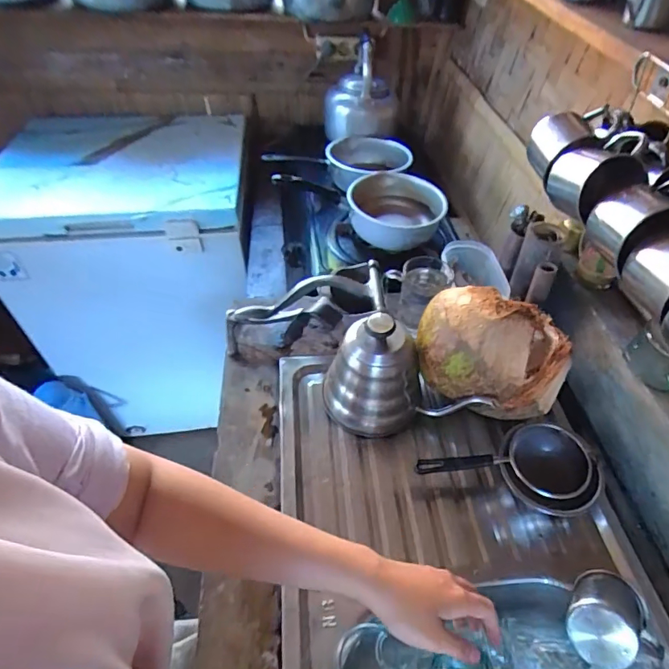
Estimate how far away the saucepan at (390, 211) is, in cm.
95.3
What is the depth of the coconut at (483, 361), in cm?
61.4
